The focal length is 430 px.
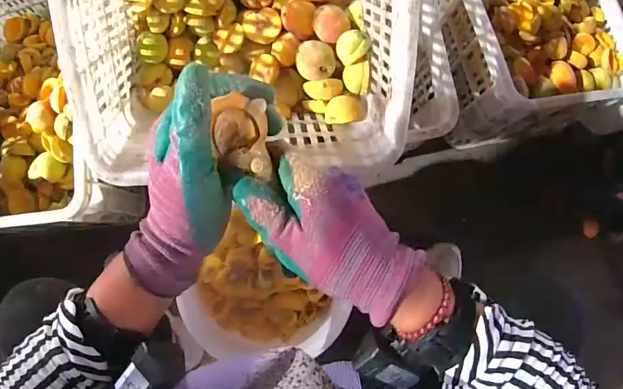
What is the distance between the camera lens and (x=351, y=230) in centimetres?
26.4

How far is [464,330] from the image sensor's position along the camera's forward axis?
0.266 m

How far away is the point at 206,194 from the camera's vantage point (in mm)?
254

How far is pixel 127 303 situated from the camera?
0.862 ft

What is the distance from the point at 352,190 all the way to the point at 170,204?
117 millimetres

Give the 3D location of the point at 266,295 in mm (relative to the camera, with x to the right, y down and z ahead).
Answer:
(-72, 166, 685)

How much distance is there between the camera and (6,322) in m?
0.315

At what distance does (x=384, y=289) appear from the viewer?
0.260 m

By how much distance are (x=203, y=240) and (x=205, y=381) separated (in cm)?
22.6

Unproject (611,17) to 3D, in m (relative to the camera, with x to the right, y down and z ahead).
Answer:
(0.611, -0.338, 0.638)

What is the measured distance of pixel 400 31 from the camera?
1.334ft

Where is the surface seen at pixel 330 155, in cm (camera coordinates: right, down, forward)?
(2.1, -4.3, 47.5)

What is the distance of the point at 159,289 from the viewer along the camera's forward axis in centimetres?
26.5

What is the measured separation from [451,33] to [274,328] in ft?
1.957

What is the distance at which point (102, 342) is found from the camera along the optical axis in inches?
9.96
